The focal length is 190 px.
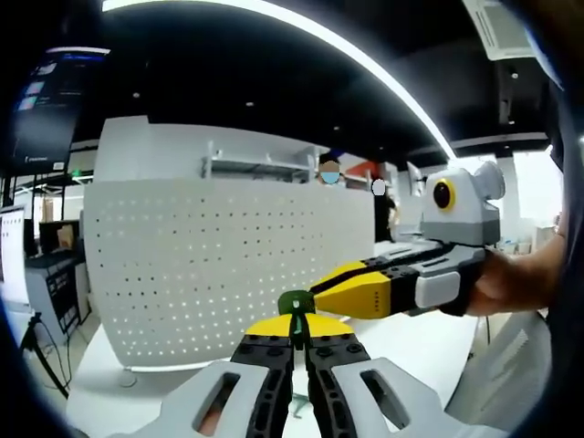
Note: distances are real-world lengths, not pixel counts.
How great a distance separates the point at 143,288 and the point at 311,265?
1.156ft

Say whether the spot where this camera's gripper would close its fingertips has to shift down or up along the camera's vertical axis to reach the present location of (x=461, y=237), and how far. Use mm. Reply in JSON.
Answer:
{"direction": "up", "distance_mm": 39}

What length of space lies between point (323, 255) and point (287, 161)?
3.168 metres

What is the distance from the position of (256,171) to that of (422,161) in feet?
15.716

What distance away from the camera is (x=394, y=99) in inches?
90.09

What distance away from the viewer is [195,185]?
29.9 cm

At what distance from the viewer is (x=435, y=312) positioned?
0.427 m

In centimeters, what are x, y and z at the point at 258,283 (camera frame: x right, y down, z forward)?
(-7.2, 11.7, 36.3)

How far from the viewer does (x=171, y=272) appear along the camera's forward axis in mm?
274

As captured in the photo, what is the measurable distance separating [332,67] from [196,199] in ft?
7.813

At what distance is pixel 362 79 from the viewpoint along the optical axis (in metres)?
1.920

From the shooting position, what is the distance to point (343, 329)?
3.22 inches

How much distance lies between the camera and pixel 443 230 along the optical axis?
0.134 meters

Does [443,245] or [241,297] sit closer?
[443,245]

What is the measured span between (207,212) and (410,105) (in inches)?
115.72

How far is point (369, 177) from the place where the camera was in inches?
146.69

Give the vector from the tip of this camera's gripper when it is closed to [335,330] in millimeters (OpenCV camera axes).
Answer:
(22, 1, -43)

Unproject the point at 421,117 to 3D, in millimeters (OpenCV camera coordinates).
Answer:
(1985, -1679, 2239)

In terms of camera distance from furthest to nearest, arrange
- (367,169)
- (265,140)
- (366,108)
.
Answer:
1. (367,169)
2. (265,140)
3. (366,108)

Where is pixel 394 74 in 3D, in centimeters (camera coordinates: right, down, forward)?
(134.4, -201.9, 177.5)

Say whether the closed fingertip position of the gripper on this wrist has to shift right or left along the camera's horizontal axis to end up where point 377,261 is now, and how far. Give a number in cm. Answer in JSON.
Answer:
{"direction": "right", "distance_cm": 7.1}

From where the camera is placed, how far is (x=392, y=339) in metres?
0.361

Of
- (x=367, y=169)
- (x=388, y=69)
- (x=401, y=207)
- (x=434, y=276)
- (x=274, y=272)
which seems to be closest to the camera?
(x=434, y=276)

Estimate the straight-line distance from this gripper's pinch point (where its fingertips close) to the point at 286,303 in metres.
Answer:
0.006

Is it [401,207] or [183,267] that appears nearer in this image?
[183,267]

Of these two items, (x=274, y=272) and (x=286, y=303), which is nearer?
(x=286, y=303)

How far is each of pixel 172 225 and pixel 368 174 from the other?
3.983 meters
